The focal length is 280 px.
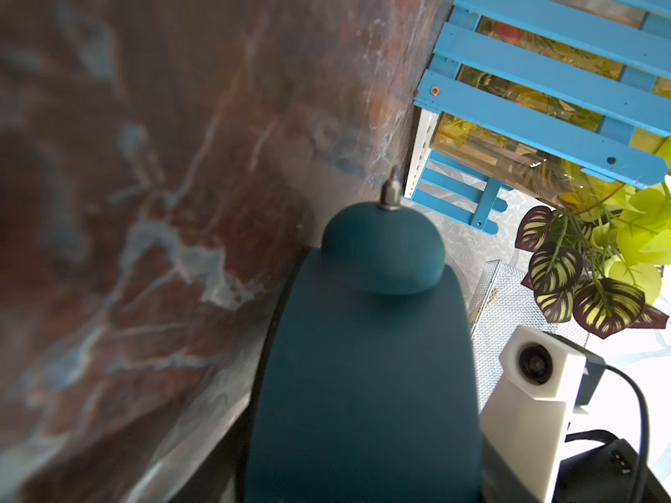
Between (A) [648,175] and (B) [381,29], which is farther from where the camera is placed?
(A) [648,175]

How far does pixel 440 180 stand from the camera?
476mm

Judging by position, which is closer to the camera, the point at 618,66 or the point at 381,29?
the point at 381,29

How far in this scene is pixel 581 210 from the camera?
10.52 inches

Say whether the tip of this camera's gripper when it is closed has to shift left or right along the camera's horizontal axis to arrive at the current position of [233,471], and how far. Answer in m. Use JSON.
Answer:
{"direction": "left", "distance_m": 0.029}

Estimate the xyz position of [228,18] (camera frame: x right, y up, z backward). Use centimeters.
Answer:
(-1.4, 2.8, -3.7)

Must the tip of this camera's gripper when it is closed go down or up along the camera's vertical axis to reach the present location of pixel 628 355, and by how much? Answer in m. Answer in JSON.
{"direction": "down", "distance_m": 0.152}

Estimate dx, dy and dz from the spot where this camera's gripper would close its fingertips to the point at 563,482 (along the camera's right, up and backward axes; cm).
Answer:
(15.1, -9.9, -8.9)

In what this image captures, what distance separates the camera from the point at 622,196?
0.786 ft

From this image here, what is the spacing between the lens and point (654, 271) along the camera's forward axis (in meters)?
0.25

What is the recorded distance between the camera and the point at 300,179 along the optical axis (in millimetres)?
77

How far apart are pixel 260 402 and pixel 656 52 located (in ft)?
0.98

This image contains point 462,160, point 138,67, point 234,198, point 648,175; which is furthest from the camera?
point 462,160

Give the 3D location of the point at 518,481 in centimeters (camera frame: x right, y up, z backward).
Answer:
(3.9, -4.6, -5.8)

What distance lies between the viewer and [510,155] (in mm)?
283

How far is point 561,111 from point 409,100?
0.12m

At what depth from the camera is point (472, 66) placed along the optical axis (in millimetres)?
199

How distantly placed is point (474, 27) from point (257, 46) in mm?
231

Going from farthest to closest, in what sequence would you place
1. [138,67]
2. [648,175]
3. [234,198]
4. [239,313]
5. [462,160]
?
[462,160] > [648,175] > [239,313] > [234,198] > [138,67]

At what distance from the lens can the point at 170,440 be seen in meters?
0.07

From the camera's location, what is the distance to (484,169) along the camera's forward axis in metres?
0.32

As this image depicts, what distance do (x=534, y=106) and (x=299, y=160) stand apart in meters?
0.22

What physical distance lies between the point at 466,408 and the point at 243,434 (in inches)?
2.01

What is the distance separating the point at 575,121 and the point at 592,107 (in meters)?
0.01

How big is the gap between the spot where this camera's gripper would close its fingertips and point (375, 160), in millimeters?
121

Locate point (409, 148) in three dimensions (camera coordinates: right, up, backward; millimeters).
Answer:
(82, 105, -303)

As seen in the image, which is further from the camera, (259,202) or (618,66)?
(618,66)
